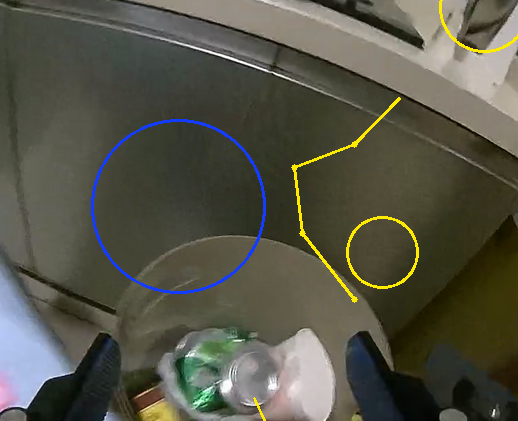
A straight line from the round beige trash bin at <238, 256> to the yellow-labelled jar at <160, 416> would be 151 mm long.
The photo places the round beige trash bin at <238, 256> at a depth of 346 mm.
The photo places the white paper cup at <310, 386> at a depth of 320 mm.
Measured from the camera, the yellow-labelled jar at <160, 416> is 252 mm away.
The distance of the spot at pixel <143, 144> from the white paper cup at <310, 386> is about 376 mm.
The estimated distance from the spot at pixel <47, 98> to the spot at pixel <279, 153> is 340 mm.
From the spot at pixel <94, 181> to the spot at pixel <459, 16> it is 604 mm.
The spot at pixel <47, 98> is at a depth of 501 mm.
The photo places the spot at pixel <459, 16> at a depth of 471 mm.
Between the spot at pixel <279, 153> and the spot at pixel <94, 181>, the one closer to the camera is the spot at pixel <279, 153>.
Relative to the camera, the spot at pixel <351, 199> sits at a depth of 511 mm.
